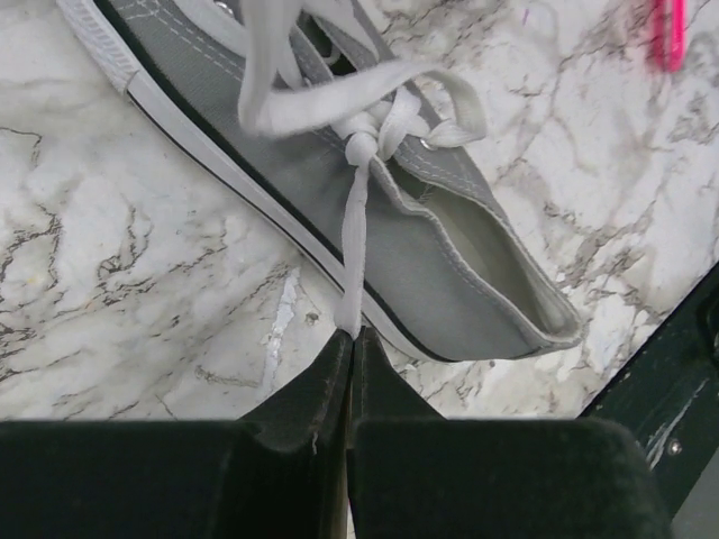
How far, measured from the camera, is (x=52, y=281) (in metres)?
0.165

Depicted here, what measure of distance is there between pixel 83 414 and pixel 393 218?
127mm

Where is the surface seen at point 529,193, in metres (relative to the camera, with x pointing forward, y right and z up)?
(0.279, 0.099, 0.044)

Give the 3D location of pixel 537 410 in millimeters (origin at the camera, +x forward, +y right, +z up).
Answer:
(278, 104, -82)

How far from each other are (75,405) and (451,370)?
164 mm

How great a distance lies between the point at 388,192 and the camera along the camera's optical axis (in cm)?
16.5

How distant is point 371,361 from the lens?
0.360 feet

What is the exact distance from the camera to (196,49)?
0.155m

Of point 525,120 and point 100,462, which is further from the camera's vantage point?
point 525,120

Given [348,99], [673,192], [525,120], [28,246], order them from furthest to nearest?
[673,192] → [525,120] → [28,246] → [348,99]

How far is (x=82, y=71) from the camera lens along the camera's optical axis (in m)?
0.171

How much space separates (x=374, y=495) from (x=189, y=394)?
6.76 inches

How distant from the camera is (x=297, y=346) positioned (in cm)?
20.7

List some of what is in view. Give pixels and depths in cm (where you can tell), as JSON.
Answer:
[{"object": "limp lace", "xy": [353, 241]}, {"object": "light sneaker", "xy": [438, 258], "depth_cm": 18.5}]

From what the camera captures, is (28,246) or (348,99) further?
(28,246)

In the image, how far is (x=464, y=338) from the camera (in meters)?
0.199

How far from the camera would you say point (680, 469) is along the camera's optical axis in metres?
0.348

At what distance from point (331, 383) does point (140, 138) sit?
0.131m
